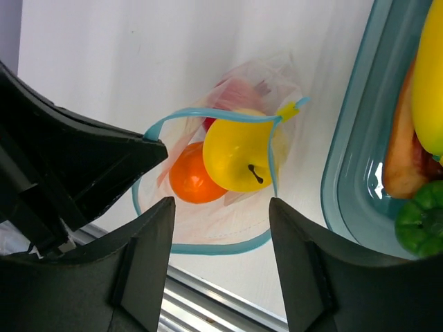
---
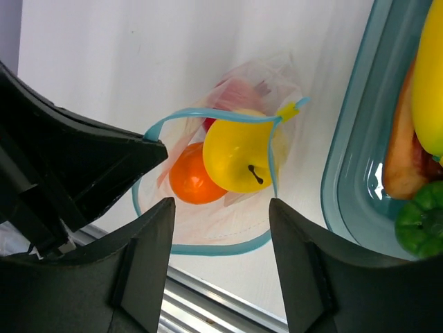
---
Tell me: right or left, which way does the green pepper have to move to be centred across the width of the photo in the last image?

left

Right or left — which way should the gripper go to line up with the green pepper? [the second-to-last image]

right

